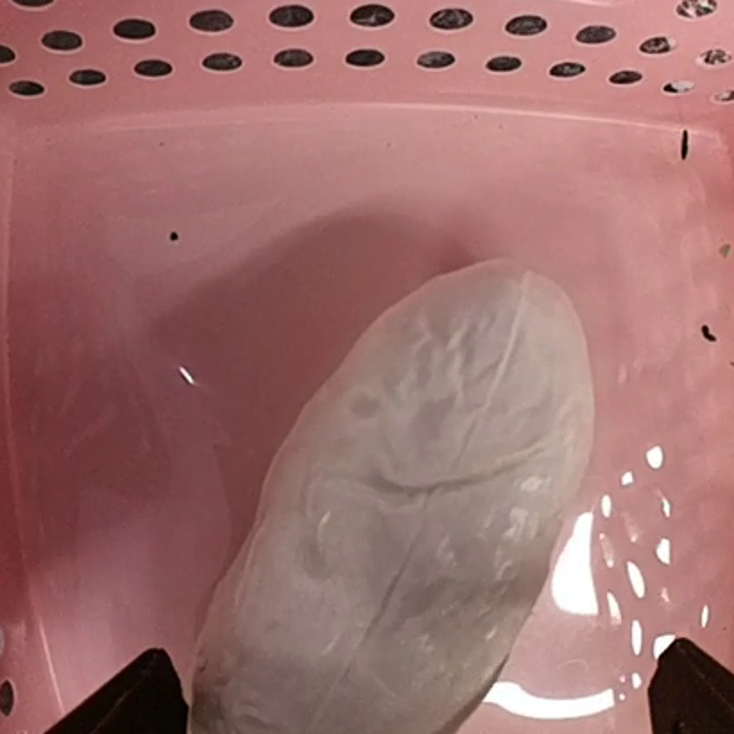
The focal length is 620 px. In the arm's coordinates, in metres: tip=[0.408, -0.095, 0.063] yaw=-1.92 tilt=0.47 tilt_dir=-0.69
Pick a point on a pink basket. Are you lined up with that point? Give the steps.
Pink basket: pixel (153, 174)
Spot straight below the gripper: (419, 685)
Gap right in the image ≈ -0.053 m
Gap up in the image ≈ 0.098 m
Image right, in the arm's axes = (cos(yaw), sin(yaw)) = (cos(-1.92), sin(-1.92)) = (-0.342, -0.940)
Image up, in the arm's axes = (-sin(yaw), cos(yaw)) = (0.940, -0.342)
Move = gap right × image right + gap up × image up = -0.053 × (-0.342, -0.940) + 0.098 × (0.940, -0.342) = (0.110, 0.016) m
Target = tip + move = (0.408, -0.095) + (0.110, 0.016) = (0.518, -0.079) m
Distance to move = √(0.110² + 0.016²) = 0.111 m
Lined up (within 0.02 m)? 0.111 ≥ 0.02, so no
